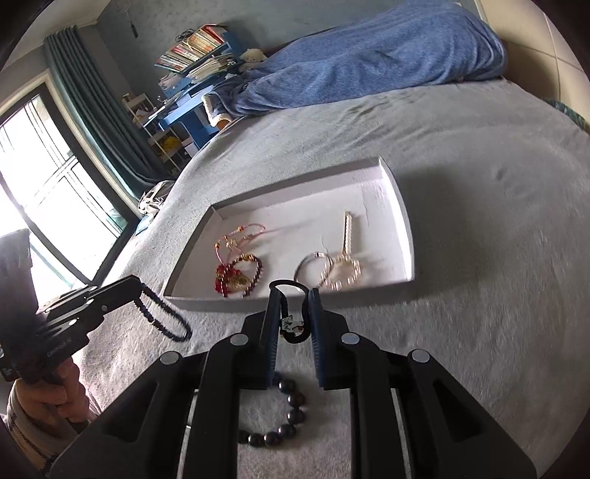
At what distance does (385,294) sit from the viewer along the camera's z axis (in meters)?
0.168

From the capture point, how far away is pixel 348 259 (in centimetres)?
22.3

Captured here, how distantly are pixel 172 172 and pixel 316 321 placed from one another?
232.3 centimetres

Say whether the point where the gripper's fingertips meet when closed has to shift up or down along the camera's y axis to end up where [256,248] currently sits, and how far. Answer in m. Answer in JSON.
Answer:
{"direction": "up", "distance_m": 0.027}

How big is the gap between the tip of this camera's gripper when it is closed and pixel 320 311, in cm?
3.5

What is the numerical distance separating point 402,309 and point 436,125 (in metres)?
0.393

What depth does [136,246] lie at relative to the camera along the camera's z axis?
1.612 ft

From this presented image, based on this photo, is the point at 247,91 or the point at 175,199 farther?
the point at 247,91

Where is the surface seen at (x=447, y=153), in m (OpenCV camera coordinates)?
(0.246, -0.139, 0.277)

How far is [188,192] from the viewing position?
1.926 feet

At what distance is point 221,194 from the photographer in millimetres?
488

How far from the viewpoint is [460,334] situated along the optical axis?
13.1 cm

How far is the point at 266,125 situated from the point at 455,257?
0.791m

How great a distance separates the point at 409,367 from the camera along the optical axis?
0.061 m

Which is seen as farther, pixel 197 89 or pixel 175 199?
pixel 197 89

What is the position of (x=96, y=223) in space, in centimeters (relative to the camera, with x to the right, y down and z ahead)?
(-176.6, -17.0, 148.4)

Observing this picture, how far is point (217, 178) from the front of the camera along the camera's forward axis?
57.3 cm

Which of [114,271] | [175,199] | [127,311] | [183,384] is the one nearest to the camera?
[183,384]

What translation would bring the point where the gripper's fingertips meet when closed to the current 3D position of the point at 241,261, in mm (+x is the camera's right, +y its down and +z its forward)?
(-69, -11, 169)

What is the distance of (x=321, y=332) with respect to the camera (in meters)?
0.083

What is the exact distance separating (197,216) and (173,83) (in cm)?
171.2

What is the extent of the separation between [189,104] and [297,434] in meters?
1.740

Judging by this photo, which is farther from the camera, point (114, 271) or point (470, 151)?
point (114, 271)

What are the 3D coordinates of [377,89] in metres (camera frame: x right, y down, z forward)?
(0.319, -0.571, 0.666)

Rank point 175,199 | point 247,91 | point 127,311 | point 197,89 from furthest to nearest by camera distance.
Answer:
point 197,89 → point 247,91 → point 175,199 → point 127,311

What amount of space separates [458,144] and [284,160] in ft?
1.171

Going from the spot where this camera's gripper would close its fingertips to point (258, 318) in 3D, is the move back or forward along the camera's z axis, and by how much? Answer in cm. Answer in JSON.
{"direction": "back", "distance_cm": 3.7}
